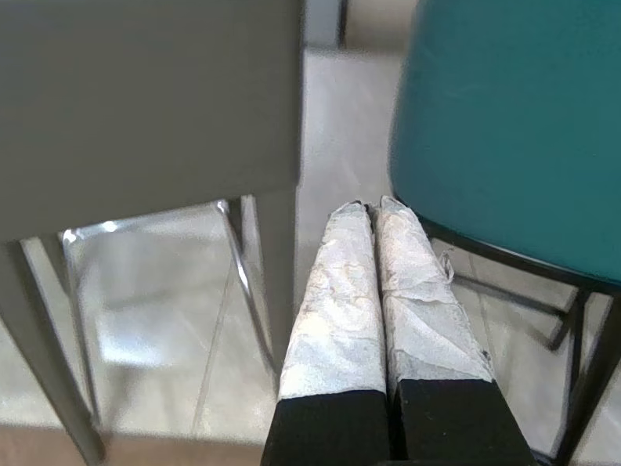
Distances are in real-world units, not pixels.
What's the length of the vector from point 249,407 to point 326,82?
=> 135.3 centimetres
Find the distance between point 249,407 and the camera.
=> 99.2 centimetres
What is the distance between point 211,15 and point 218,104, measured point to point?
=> 9.2 centimetres
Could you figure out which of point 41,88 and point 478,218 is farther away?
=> point 478,218
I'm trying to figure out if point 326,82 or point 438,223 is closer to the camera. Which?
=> point 438,223
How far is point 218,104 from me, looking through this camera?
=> 53.6 centimetres
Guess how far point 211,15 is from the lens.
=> 47.3 centimetres
